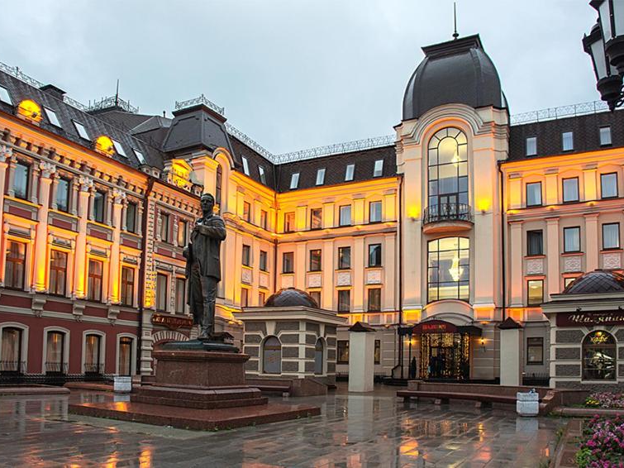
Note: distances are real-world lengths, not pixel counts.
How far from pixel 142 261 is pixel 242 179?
36.2 feet

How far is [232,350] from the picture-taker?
1476 cm

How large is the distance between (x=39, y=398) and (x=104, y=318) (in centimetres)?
1123

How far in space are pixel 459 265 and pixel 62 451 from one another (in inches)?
1258

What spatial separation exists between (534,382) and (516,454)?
26.3 meters

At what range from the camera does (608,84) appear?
731 centimetres

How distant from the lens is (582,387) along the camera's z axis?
20828 mm

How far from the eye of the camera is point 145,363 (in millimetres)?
32644

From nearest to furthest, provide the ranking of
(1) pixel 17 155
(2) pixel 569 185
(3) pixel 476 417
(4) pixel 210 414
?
(4) pixel 210 414
(3) pixel 476 417
(1) pixel 17 155
(2) pixel 569 185

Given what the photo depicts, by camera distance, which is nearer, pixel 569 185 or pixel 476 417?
pixel 476 417

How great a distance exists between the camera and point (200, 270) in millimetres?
15119

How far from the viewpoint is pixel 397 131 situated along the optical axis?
42.3 metres

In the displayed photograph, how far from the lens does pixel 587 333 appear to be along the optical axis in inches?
819

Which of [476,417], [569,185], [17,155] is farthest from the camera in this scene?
[569,185]

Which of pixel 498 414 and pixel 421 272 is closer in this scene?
pixel 498 414

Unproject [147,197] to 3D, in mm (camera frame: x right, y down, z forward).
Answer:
(-8264, -1848, 33830)

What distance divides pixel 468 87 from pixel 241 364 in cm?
2944

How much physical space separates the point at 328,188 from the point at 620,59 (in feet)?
125

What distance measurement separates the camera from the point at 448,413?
1857cm

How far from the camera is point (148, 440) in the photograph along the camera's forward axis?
10767mm

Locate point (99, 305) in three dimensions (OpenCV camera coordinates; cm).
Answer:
(-959, 323, 3040)

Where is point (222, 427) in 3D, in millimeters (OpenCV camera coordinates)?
(-1594, 3461, 12030)

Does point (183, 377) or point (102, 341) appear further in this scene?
point (102, 341)
